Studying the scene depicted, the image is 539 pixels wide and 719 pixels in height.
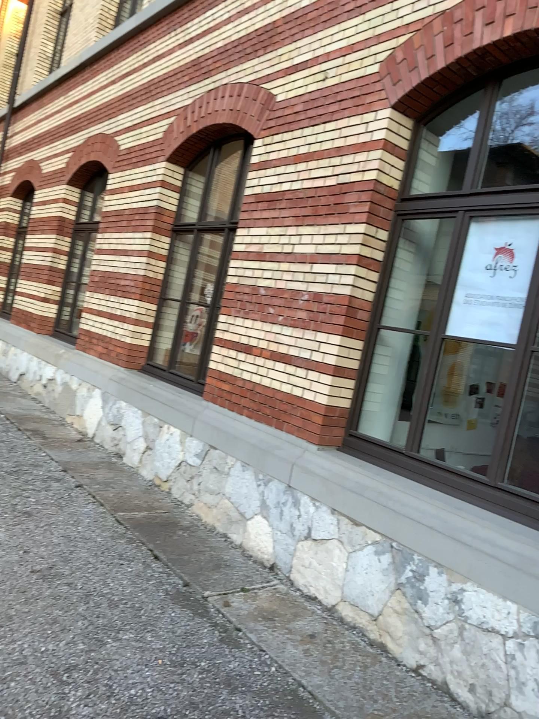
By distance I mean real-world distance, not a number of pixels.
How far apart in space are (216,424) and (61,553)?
159cm

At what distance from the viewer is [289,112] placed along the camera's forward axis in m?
4.83

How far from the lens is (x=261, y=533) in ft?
13.8

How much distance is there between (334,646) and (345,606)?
38 cm

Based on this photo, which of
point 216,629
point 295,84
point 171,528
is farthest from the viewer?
point 295,84

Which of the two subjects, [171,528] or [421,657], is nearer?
[421,657]

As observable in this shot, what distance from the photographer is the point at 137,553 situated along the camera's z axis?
13.0 feet

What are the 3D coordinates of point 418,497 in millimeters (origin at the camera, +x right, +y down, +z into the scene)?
(844, 820, 3352)

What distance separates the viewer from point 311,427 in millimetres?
4156

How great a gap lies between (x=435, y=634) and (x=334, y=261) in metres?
2.40

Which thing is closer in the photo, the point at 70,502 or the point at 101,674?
the point at 101,674

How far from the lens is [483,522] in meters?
3.03

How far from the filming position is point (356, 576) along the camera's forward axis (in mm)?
3482

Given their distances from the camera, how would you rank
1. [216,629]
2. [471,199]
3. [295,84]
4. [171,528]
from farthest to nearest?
[295,84] > [171,528] > [471,199] > [216,629]

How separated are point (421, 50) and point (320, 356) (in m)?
2.10

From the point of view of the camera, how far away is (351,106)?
4.26 meters

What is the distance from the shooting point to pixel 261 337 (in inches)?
185

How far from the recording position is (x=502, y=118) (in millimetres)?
4035

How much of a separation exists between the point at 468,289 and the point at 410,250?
0.75m

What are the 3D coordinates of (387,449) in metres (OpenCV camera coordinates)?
(0.79, 0.65, 3.95)

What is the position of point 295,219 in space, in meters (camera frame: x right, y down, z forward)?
(0.20, -1.02, 4.56)

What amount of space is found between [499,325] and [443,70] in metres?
1.64

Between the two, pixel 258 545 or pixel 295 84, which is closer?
pixel 258 545
